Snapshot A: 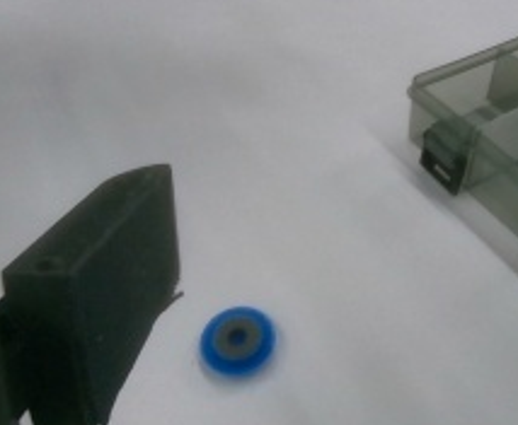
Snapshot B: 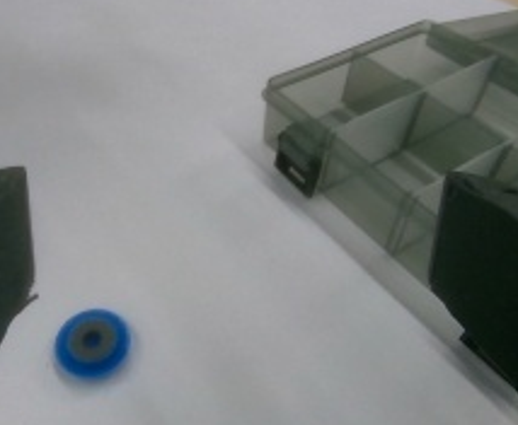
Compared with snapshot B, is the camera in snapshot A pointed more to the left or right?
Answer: left
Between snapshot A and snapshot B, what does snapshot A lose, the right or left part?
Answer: right
